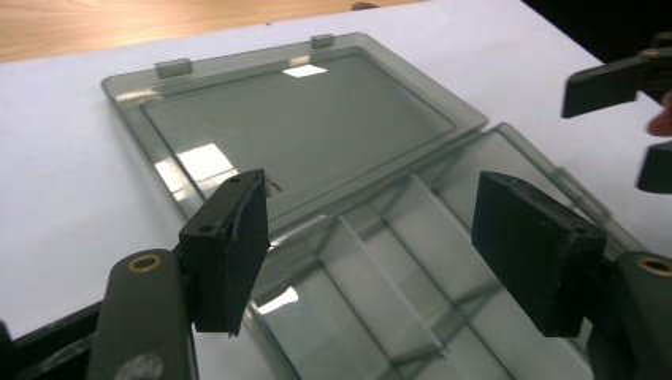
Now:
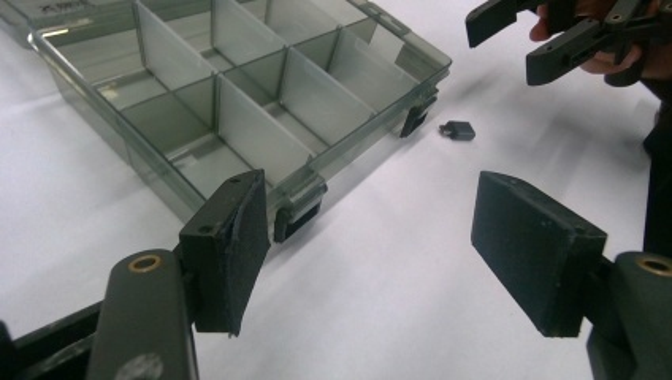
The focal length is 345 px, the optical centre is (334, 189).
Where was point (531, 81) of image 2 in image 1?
moved
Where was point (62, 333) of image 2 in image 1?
on the gripper
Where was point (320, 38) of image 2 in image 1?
hidden
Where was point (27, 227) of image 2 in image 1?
out of view
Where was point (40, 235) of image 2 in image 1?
out of view
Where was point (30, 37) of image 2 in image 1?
hidden
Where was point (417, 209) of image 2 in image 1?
out of view
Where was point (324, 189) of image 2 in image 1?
out of view
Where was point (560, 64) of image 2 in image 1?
moved
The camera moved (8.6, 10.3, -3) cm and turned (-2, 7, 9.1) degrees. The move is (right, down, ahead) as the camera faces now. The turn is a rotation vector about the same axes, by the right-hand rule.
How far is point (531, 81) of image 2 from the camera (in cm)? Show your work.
In image 1: it moved, so can't triangulate
Depth by eye ≈ 20.4 cm
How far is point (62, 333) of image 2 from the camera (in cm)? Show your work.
In image 1: it moves with the camera, so can't triangulate
Depth by eye ≈ 5.2 cm
